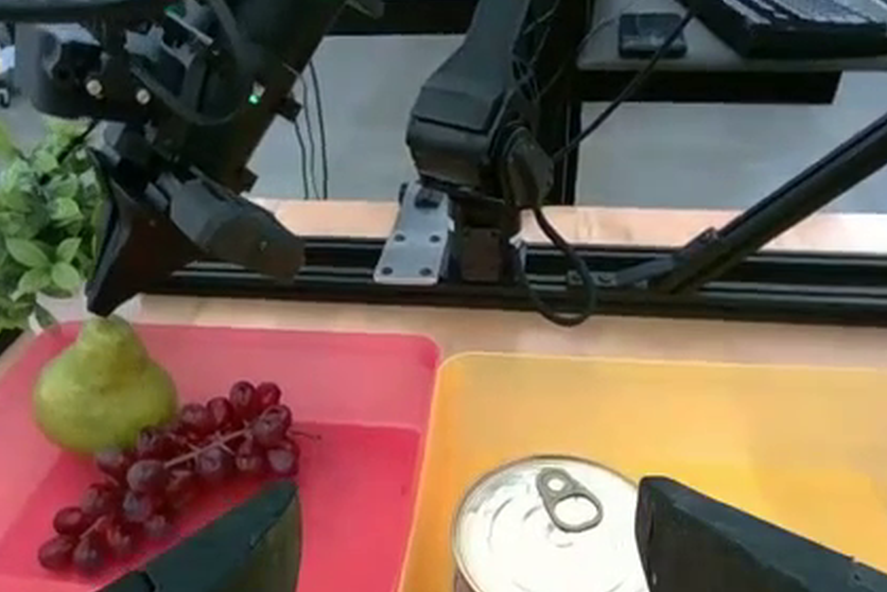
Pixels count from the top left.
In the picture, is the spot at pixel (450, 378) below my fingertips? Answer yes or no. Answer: No
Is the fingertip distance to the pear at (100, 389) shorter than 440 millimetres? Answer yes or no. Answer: Yes
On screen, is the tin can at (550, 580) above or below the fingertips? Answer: Below
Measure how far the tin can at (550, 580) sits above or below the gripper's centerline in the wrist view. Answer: Down: 102 millimetres
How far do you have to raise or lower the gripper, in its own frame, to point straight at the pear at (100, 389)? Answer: Down: 79 millimetres
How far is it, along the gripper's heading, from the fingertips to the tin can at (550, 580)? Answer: 120 millimetres
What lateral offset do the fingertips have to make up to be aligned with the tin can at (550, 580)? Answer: Right: 43 millimetres
